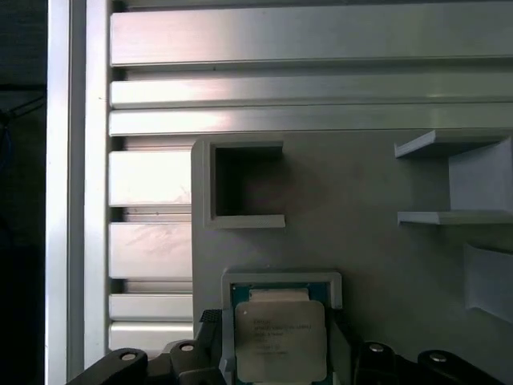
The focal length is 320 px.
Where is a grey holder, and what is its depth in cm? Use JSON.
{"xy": [479, 158], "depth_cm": 14.0}
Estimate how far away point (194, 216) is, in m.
0.169
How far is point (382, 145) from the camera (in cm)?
16.7
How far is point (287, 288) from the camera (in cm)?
15.4
